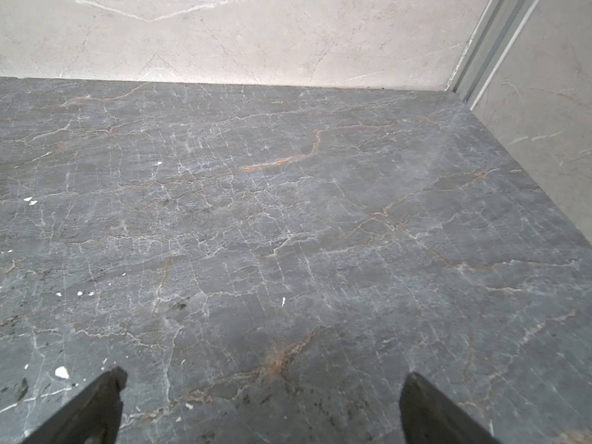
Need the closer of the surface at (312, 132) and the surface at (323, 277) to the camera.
the surface at (323, 277)

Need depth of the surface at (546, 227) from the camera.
Roughly 0.271 m.

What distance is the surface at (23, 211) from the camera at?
Roughly 0.206 m.

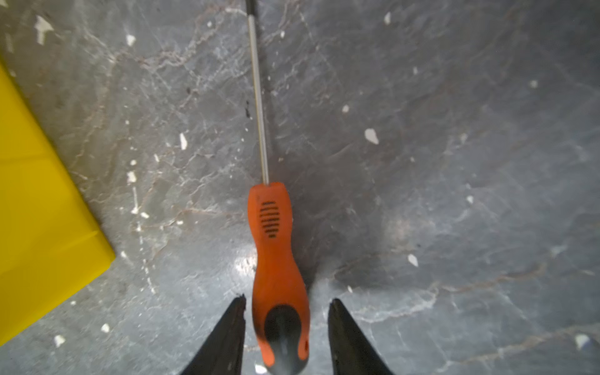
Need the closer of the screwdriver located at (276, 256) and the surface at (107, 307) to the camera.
the screwdriver located at (276, 256)

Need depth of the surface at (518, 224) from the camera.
Roughly 0.085 m.

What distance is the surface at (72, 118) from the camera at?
Roughly 0.106 m.

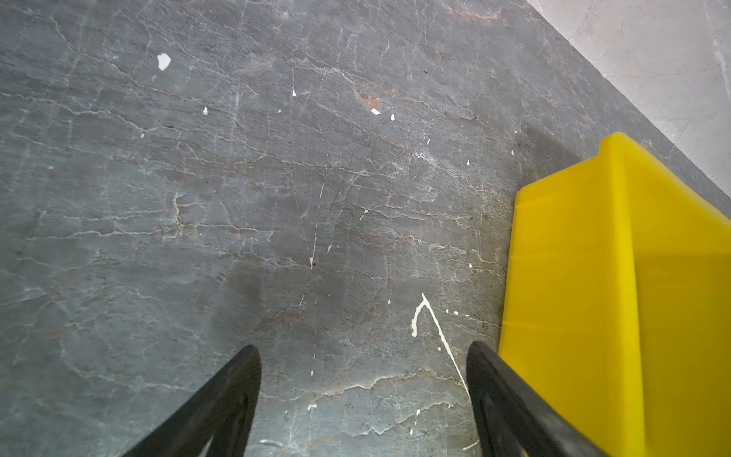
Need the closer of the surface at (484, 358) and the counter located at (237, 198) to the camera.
the surface at (484, 358)

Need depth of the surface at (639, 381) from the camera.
Roughly 0.110 m.

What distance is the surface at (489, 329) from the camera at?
Roughly 0.179 m.

